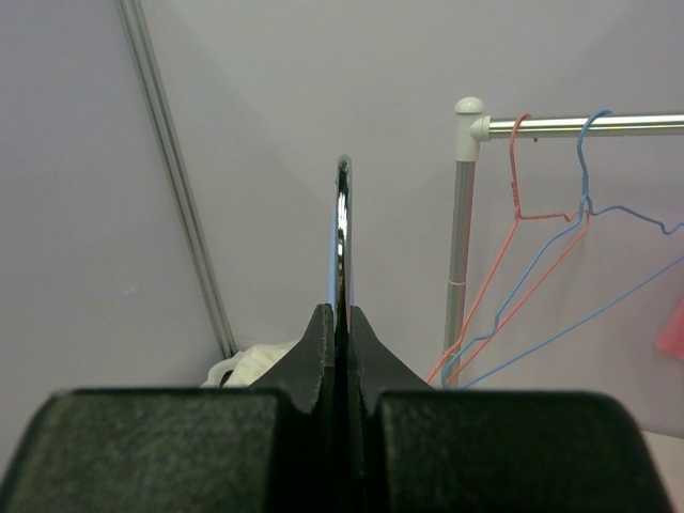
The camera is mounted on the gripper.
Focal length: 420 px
Query: what depth is the surface at (22,25) at
Result: The z-distance from the camera to the surface at (22,25) is 25.3 inches.
Query: What's the length of the vector from the surface at (20,283) to the surface at (461,425)?
Result: The distance of the surface at (20,283) from the surface at (461,425) is about 32.4 inches.
Query: Ranking the surface at (205,203) and the surface at (20,283) by distance from the camera, which comes out farther?
Result: Seen from the camera, of the surface at (205,203) and the surface at (20,283) the further one is the surface at (205,203).
Query: The surface at (576,422) and the surface at (252,195): which one is nearer to the camera?
Result: The surface at (576,422) and the surface at (252,195) differ in depth, and the closer of them is the surface at (576,422).
